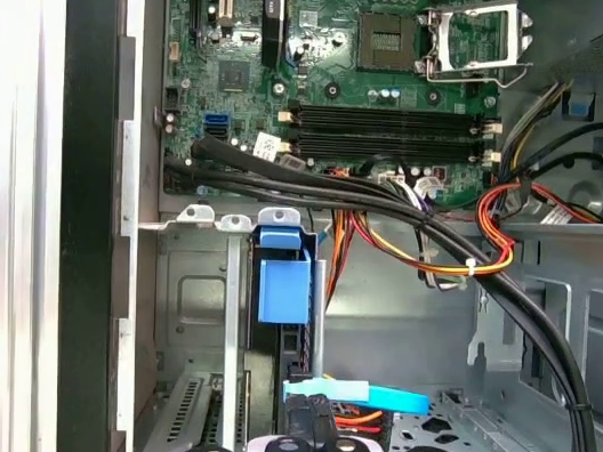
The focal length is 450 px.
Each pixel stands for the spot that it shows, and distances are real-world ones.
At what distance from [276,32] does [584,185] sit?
0.882 feet

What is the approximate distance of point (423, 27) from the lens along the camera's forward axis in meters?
0.336

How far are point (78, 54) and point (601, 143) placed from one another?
1.227ft

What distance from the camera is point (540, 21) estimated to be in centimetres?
30.8

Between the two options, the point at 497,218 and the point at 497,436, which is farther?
the point at 497,218

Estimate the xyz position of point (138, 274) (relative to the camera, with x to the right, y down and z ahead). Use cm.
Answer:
(-10.2, 3.1, 27.9)

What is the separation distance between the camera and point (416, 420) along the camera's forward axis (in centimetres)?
31.4

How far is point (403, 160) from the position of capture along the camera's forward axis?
1.073 feet

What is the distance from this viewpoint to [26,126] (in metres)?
0.323

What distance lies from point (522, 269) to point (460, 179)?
78mm

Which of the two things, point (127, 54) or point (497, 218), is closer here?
point (127, 54)

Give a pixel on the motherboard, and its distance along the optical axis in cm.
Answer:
(350, 58), 33.1 cm

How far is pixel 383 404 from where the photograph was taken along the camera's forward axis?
18.4 centimetres

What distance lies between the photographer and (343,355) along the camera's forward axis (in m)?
0.351

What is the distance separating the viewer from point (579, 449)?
8.69 inches

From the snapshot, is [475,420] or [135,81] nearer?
[135,81]

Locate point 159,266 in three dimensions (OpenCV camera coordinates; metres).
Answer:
(-0.106, 0.030, 0.332)

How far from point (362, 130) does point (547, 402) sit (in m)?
0.211
